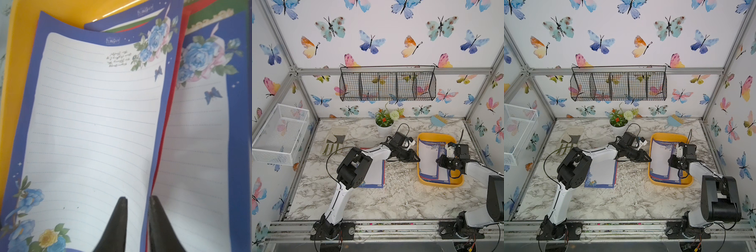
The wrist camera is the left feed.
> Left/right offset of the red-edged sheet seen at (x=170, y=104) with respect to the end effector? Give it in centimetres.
That's 2.9 centimetres right.
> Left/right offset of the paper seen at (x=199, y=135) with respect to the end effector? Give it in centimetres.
That's 4.9 centimetres right.
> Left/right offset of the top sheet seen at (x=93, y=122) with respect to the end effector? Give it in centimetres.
That's 4.2 centimetres left.
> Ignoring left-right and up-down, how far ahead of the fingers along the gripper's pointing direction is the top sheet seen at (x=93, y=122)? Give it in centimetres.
About 6.6 centimetres.
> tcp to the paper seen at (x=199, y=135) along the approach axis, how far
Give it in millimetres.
About 30 millimetres along the axis.
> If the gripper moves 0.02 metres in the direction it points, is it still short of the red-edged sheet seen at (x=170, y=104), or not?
Yes.
